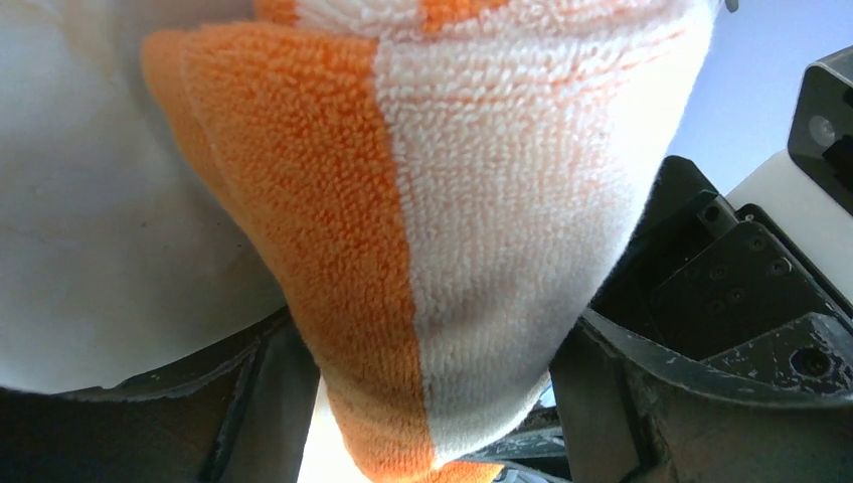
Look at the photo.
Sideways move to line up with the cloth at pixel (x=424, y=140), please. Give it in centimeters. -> left by 0.1
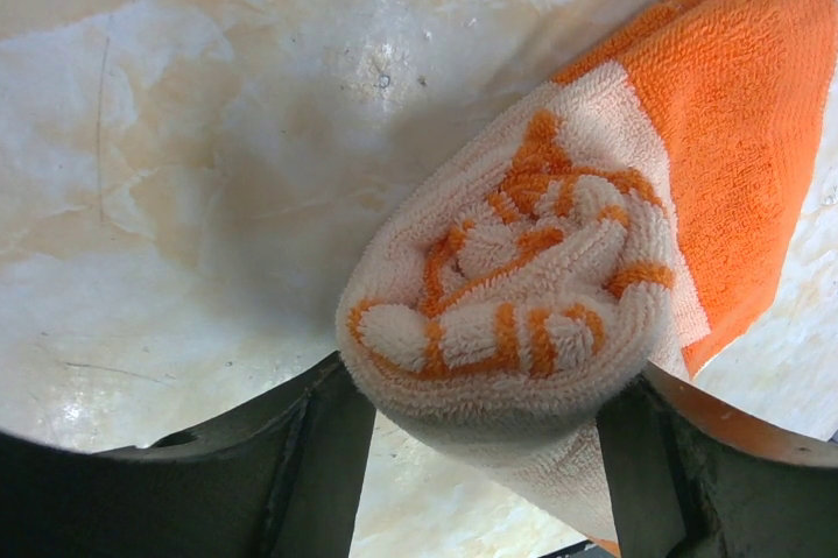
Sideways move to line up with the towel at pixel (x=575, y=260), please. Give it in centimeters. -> right by 2.0
